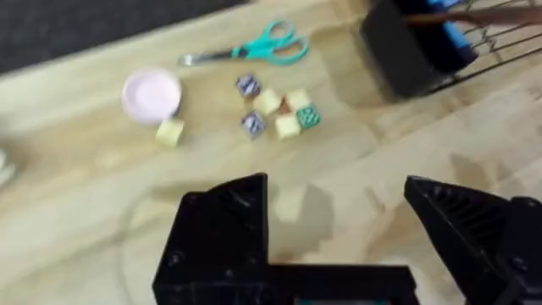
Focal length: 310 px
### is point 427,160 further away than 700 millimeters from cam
No.

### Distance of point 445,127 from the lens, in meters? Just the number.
0.522

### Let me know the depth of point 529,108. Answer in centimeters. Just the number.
55.8

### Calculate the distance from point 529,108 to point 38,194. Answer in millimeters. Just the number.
803

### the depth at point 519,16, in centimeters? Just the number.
32.7

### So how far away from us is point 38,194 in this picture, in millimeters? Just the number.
407

